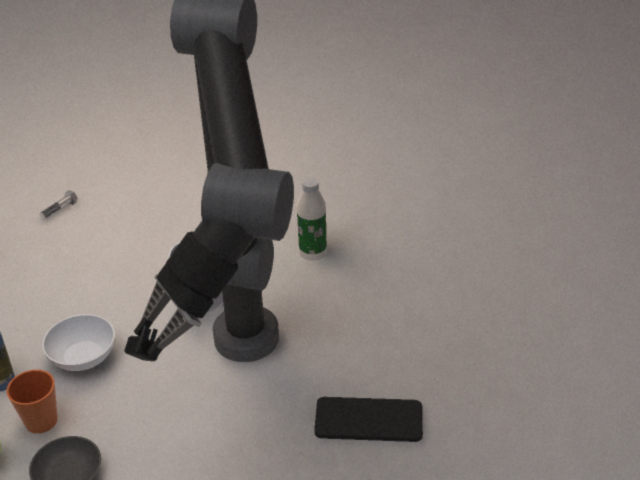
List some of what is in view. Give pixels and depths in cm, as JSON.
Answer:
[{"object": "bolt", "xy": [60, 204], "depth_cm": 187.9}, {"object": "charger", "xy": [141, 344], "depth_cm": 115.1}]

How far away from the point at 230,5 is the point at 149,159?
864mm

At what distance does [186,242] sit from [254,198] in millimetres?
99

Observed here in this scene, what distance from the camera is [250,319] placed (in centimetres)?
153.3

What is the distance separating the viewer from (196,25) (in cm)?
120.8

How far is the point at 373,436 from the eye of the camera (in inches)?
56.24

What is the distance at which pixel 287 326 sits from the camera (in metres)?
1.62

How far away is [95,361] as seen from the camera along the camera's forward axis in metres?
1.53

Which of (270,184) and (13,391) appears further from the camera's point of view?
(13,391)

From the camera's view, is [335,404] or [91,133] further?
[91,133]

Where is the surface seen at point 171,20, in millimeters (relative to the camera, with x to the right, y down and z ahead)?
(-186, -275, 1214)

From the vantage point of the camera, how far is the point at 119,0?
261.9 centimetres

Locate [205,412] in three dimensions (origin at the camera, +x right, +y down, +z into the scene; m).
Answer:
(-0.175, 0.264, 1.483)

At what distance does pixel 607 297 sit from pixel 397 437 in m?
0.48

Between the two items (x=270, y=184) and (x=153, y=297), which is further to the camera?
(x=153, y=297)

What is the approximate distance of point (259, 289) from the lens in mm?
1473

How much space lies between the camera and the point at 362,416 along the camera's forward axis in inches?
57.42

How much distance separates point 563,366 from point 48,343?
32.53 inches
